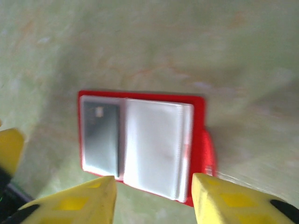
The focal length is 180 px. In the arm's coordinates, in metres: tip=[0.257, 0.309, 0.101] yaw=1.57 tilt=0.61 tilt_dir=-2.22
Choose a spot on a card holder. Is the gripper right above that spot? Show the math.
Card holder: pixel (140, 145)
Where the gripper would land: (199, 144)
Offset right in the image ≈ -0.060 m
Offset up in the image ≈ -0.005 m
Image right, in the arm's axes = (cos(yaw), sin(yaw)) = (cos(1.57), sin(1.57)) = (0.001, 1.000)
Image up, in the arm's axes = (-sin(yaw), cos(yaw)) = (-1.000, 0.001)
Move = offset right × image right + offset up × image up = -0.060 × (0.001, 1.000) + (-0.005) × (-1.000, 0.001) = (0.005, -0.060) m
Target = tip + move = (0.257, 0.309) + (0.005, -0.060) = (0.262, 0.249) m
Length of the move = √(0.005² + (-0.060)²) = 0.060 m
Lined up (within 0.02 m)? 0.060 ≥ 0.02, so no
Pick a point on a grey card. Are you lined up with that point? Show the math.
Grey card: pixel (99, 136)
Where the gripper would land: (199, 144)
Offset right in the image ≈ -0.119 m
Offset up in the image ≈ -0.001 m
Image right, in the arm's axes = (cos(yaw), sin(yaw)) = (cos(1.57), sin(1.57)) = (0.001, 1.000)
Image up, in the arm's axes = (-sin(yaw), cos(yaw)) = (-1.000, 0.001)
Move = offset right × image right + offset up × image up = -0.119 × (0.001, 1.000) + (-0.001) × (-1.000, 0.001) = (0.001, -0.119) m
Target = tip + move = (0.257, 0.309) + (0.001, -0.119) = (0.258, 0.190) m
Length of the move = √(0.001² + (-0.119)²) = 0.119 m
Lined up (within 0.02 m)? 0.119 ≥ 0.02, so no
